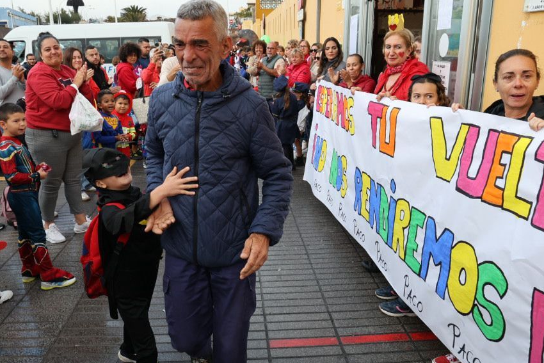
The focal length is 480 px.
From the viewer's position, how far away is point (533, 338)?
2.17m

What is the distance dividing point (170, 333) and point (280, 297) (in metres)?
1.64

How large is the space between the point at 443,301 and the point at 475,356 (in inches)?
14.2

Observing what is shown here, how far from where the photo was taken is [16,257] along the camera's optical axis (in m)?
4.65

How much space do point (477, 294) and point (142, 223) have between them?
69.2 inches

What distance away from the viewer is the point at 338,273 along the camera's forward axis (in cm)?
437

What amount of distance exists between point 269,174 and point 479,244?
45.7 inches

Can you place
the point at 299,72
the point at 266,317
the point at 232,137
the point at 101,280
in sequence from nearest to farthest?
the point at 232,137 < the point at 101,280 < the point at 266,317 < the point at 299,72

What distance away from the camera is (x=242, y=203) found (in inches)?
88.8

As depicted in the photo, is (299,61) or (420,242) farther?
(299,61)

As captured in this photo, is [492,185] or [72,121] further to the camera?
[72,121]

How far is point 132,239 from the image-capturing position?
97.6 inches

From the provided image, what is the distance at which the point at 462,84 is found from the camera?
168 inches

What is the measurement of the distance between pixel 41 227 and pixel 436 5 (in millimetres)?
4437

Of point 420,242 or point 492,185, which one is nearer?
point 492,185

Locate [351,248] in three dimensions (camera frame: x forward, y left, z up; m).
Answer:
(4.89, -0.80, -0.67)

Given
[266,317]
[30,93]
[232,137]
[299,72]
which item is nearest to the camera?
[232,137]

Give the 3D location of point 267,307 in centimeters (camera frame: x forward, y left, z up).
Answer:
(378, 4, -98)

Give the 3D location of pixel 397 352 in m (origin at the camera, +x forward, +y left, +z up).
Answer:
(3.21, -0.82, -1.12)

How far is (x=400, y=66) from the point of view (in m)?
4.55

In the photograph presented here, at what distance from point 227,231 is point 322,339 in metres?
1.52

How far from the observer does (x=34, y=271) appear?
4.12 m

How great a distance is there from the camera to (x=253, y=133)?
2.22 metres
